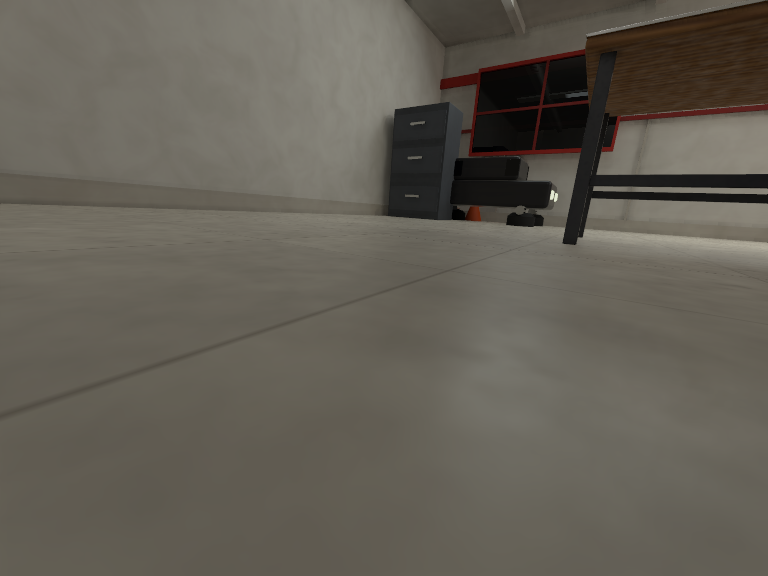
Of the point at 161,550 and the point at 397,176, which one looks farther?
the point at 397,176

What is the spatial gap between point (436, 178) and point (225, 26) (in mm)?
2920

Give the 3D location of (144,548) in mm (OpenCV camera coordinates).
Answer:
(-79, 86, 103)

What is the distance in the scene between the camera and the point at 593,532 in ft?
0.386

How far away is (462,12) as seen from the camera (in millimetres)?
4886

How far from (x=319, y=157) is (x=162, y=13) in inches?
71.81

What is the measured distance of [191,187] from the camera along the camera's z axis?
2.753 meters

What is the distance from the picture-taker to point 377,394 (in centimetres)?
19.6

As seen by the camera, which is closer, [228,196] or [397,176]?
[228,196]

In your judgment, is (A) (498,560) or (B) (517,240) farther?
(B) (517,240)

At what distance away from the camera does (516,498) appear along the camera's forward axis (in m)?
0.130

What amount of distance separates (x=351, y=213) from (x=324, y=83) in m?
1.622

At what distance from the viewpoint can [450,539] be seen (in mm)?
112

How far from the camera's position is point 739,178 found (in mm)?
1204

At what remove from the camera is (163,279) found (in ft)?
1.412

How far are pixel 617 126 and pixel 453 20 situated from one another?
3.111 m

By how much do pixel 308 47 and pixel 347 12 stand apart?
0.893 metres

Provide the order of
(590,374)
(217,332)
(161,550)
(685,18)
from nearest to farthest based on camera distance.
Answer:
1. (161,550)
2. (590,374)
3. (217,332)
4. (685,18)

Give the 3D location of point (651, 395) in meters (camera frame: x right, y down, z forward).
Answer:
(0.186, 0.075, 0.216)

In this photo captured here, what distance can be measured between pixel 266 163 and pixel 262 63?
0.926m

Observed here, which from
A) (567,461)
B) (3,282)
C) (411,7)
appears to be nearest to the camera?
(567,461)

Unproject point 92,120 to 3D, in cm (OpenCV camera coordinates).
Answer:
(-202.4, -116.3, 215.6)

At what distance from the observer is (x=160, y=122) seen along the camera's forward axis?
247.8cm
